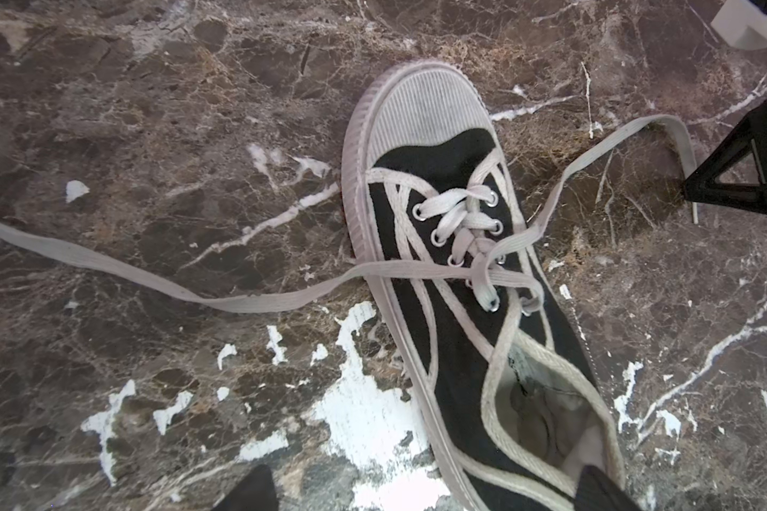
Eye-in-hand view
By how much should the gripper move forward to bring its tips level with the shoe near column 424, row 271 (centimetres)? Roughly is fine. Around 9 centimetres forward.
